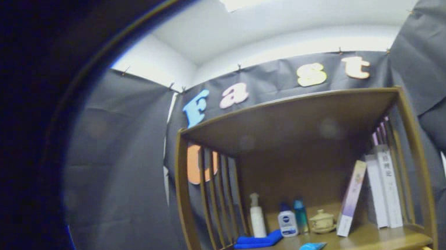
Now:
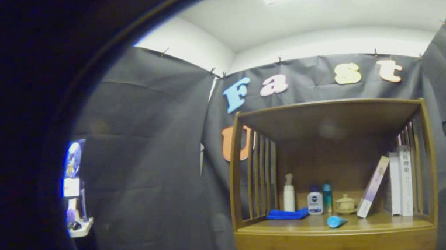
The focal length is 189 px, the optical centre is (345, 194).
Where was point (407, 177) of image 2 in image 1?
[390, 182]
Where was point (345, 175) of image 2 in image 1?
[317, 189]
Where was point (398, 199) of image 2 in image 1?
[383, 208]
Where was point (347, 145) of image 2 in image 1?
[318, 153]
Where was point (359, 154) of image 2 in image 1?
[331, 162]
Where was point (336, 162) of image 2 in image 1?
[309, 173]
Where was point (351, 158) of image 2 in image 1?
[324, 166]
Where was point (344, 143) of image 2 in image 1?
[315, 151]
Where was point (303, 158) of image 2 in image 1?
[273, 173]
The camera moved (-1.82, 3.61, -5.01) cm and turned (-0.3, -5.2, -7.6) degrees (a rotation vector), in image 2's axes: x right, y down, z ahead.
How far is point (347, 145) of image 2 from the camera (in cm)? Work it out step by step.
Same point in image 1: (318, 153)
Lens distortion: too large to triangulate
Depth by eye ≈ 65.7 cm
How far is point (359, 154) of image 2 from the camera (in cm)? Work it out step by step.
Same point in image 1: (331, 162)
Lens distortion: too large to triangulate
Depth by eye ≈ 65.7 cm
